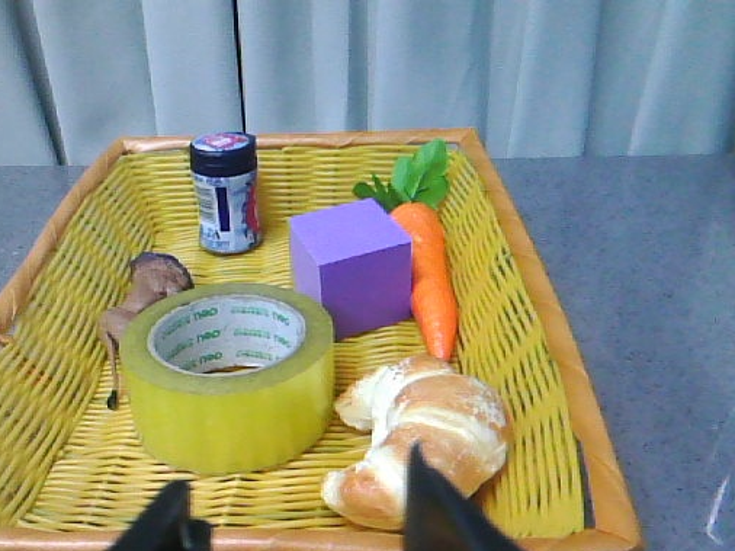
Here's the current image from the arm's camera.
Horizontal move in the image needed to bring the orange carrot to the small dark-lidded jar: left.
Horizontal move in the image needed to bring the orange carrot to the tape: left.
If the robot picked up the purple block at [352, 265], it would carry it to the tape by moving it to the left in the frame.
